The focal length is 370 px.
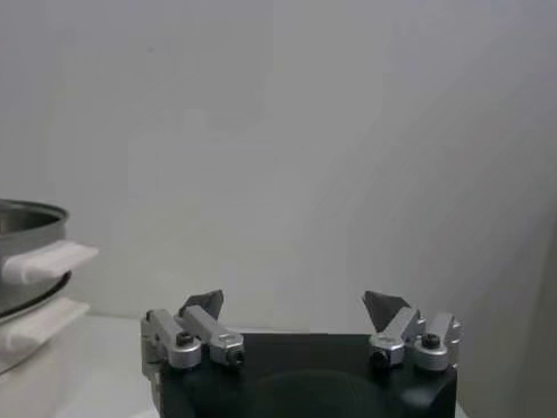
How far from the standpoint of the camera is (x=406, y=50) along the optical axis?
58.3 cm

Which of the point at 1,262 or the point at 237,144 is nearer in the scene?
the point at 1,262

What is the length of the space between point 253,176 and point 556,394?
658 millimetres

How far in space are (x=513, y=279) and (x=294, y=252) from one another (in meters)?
0.373

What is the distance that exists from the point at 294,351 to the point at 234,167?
1.602ft

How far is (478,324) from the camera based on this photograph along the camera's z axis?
0.639 metres

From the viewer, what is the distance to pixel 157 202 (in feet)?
2.087

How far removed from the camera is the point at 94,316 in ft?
2.152

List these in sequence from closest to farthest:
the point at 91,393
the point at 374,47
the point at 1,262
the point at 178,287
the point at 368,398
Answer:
the point at 368,398 < the point at 1,262 < the point at 91,393 < the point at 374,47 < the point at 178,287

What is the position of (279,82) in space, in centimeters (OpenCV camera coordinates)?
(0.2, -20.4, 59.9)

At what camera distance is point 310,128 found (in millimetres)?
606

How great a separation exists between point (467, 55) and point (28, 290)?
26.10 inches

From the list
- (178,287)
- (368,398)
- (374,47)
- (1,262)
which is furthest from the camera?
(178,287)

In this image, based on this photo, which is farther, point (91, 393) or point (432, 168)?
point (432, 168)

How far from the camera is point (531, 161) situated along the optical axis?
1.952ft

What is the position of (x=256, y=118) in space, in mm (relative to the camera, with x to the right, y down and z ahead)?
(-35, -147, 609)

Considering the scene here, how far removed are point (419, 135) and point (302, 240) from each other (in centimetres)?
25.5

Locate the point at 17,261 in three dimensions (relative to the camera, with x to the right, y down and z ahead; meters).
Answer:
(-0.228, 0.046, 0.321)

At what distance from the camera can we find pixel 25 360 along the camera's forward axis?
1.179 feet

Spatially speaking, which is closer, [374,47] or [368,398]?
[368,398]

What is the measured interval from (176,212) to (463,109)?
500 mm

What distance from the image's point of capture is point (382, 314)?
0.200 metres

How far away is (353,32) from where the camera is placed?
0.584 m
